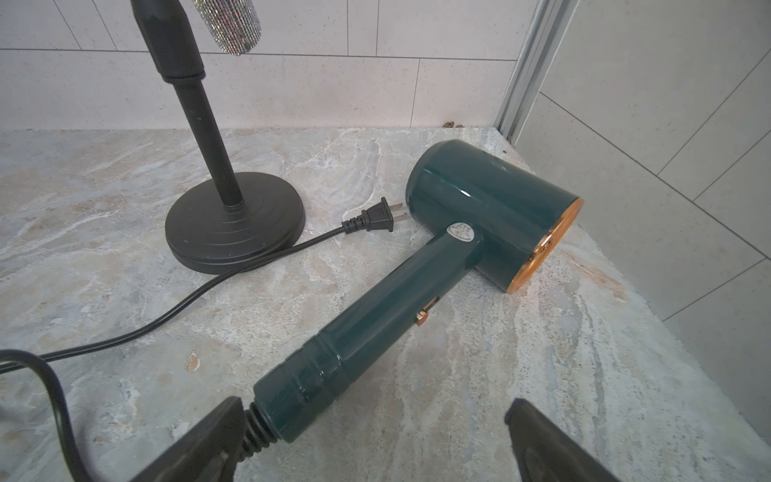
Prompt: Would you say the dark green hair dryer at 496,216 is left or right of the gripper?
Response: right

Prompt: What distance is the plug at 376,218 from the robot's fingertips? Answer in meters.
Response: 0.17 meters

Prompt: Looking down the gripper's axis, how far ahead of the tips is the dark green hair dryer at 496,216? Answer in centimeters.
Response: 11 centimeters

